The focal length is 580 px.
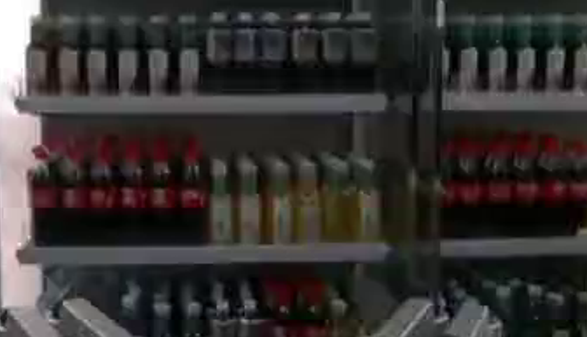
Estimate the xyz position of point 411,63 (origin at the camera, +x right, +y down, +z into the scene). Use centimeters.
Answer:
(25.5, -23.4, 132.4)

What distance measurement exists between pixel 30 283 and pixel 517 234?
4.385 feet

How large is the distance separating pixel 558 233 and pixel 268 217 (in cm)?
72.9

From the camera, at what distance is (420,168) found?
1334 mm

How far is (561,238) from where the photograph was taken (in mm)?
1546

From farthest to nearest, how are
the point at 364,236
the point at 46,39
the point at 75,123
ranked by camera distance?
the point at 75,123
the point at 364,236
the point at 46,39

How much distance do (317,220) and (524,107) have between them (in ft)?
1.931

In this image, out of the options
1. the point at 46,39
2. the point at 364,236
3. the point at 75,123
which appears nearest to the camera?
the point at 46,39

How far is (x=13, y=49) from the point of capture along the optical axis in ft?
4.166

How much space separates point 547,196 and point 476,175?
0.181m

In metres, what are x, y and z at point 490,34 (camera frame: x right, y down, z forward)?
(0.483, -0.339, 1.518)

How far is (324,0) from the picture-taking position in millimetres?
1726

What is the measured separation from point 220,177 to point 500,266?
2.798 ft

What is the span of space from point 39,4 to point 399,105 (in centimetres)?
107.1

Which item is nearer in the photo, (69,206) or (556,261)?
(69,206)

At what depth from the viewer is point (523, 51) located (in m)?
1.527

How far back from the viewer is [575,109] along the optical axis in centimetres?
154.2

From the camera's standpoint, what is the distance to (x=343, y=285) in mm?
1608

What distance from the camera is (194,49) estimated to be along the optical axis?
1.374m

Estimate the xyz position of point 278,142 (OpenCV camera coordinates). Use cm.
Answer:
(-5.2, -8.1, 176.6)

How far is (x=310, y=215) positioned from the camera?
1.435m

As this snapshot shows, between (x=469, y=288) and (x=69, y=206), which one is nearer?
(x=69, y=206)

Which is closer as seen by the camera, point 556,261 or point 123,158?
point 123,158
